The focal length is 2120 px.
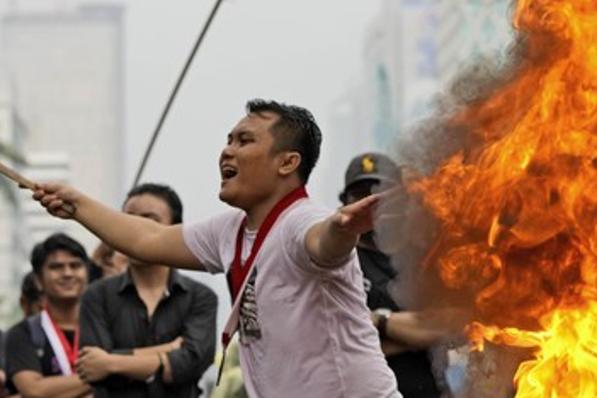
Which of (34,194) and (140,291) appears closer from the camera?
(34,194)

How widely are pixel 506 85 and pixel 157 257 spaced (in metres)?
1.26

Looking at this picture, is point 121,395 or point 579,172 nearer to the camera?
point 579,172

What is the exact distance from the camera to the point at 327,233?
582 centimetres

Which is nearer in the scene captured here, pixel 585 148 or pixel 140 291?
pixel 585 148

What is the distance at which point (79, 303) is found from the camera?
29.3 feet

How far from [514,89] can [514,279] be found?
0.56 m

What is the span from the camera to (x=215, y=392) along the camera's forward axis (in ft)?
37.8

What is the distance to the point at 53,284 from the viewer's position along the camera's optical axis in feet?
30.9

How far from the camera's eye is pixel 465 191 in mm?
6105

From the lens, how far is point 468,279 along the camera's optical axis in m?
6.11

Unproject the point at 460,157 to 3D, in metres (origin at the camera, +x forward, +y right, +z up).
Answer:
(6.14, 0.47, 0.12)

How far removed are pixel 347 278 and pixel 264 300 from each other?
9.7 inches

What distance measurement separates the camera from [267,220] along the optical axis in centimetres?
622

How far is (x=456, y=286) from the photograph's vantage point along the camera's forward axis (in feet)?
20.1

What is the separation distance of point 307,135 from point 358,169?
2355mm

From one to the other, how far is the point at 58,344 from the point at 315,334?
3525 millimetres

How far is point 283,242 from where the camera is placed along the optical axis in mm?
6068

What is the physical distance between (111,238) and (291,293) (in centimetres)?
84

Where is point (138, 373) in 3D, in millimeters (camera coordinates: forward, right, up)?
(8187, -611, -667)

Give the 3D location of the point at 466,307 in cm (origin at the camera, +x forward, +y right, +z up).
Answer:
(615, 49, -31)
